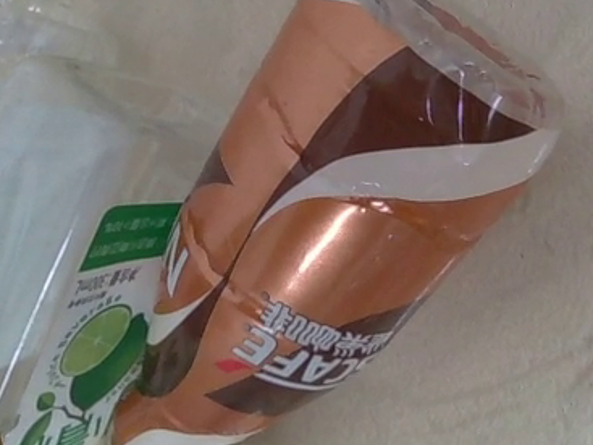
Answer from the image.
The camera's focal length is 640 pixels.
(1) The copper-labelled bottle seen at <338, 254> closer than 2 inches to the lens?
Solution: Nope
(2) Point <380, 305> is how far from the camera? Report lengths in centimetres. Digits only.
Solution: 12.5
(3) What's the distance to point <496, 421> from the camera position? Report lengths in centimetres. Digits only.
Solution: 16.4
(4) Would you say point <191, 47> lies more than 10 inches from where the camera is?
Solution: Nope
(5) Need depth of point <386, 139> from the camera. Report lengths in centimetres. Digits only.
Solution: 10.6
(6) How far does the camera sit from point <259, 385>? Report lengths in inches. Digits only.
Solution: 5.4
